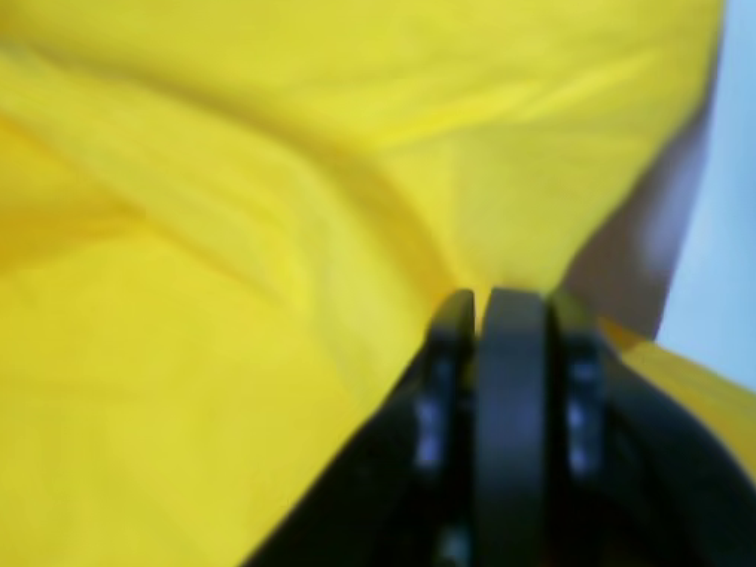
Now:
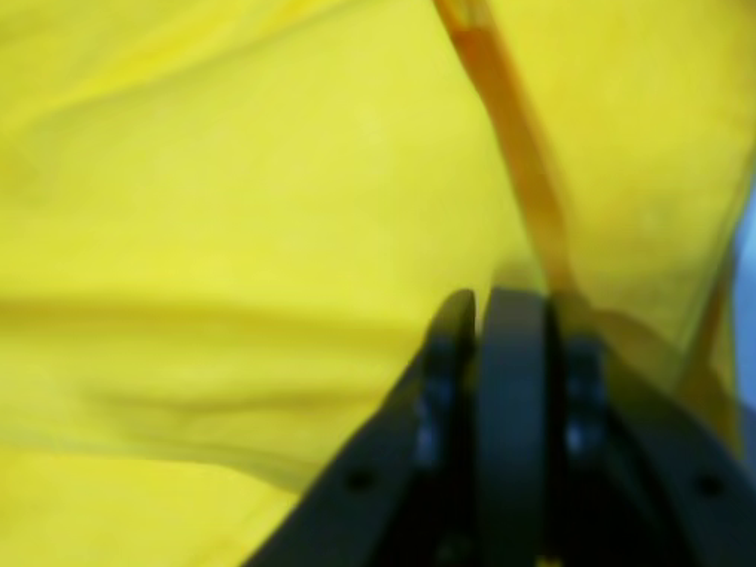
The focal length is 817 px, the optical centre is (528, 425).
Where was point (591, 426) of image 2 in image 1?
on the gripper
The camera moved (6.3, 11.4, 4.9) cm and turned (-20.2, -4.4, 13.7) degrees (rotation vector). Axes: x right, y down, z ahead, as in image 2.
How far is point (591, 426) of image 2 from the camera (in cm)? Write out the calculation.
Match in image 1: it moves with the camera, so can't triangulate
Estimated depth ≈ 9.3 cm
